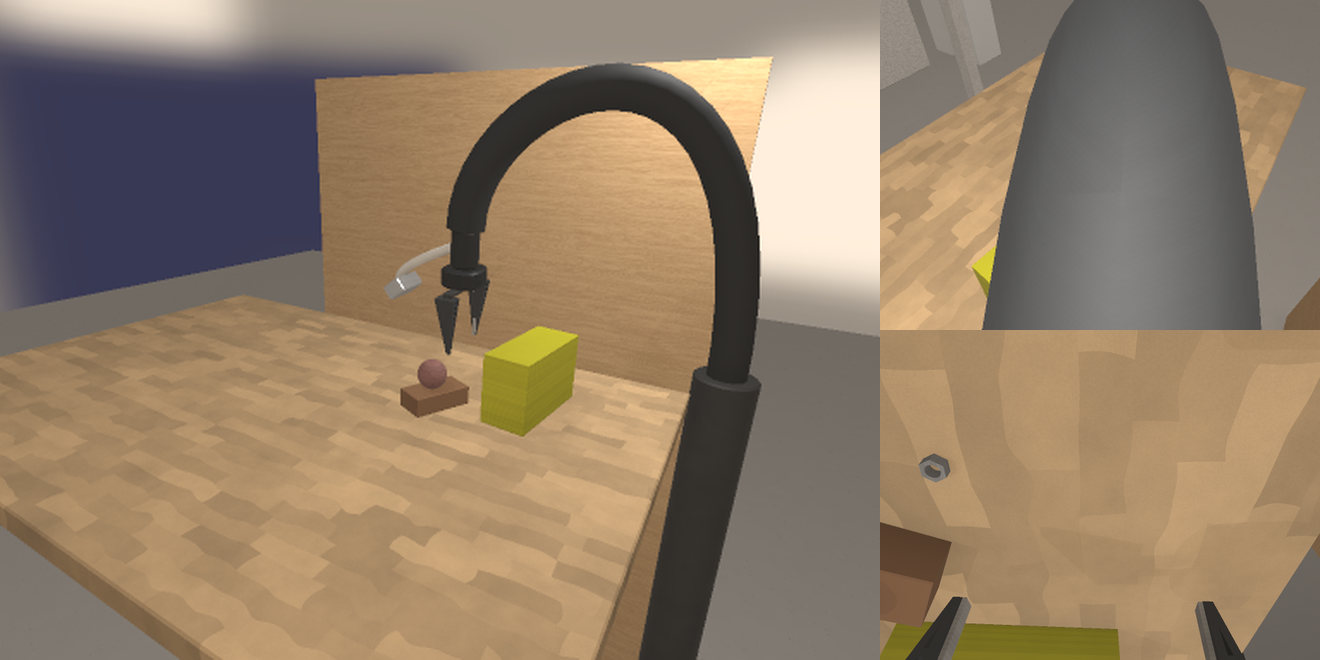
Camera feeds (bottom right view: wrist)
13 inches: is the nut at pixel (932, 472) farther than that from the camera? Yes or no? no
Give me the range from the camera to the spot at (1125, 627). 21.7 centimetres
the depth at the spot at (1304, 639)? 222.3 centimetres
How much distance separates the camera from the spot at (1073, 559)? 17.0 centimetres
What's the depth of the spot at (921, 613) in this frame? 15.3 centimetres
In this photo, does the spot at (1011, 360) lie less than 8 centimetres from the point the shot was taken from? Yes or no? no
